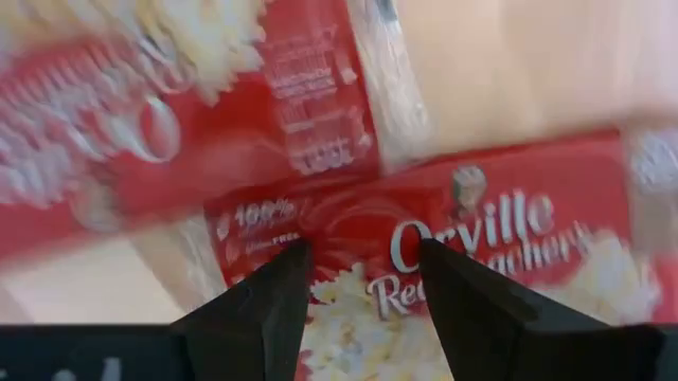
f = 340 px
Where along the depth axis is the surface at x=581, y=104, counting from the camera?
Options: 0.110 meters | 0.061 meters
0.110 meters
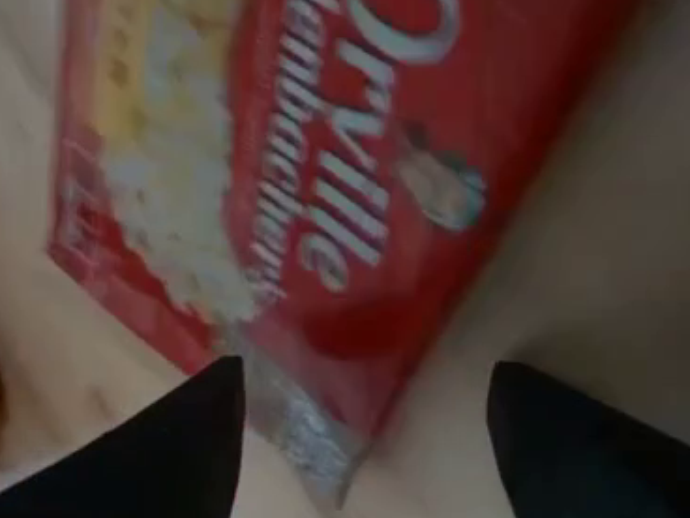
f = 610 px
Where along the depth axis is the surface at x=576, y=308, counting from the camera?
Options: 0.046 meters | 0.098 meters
0.098 meters
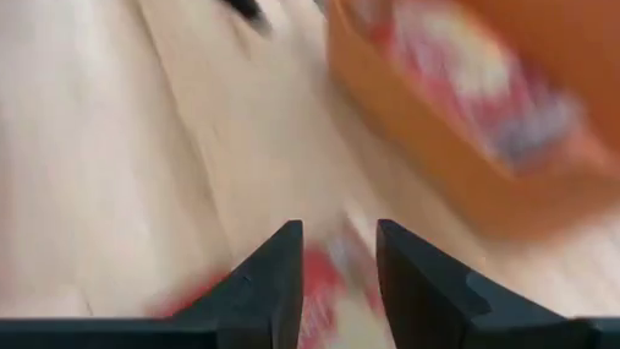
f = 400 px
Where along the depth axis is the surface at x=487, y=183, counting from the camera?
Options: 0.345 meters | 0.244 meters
0.244 meters
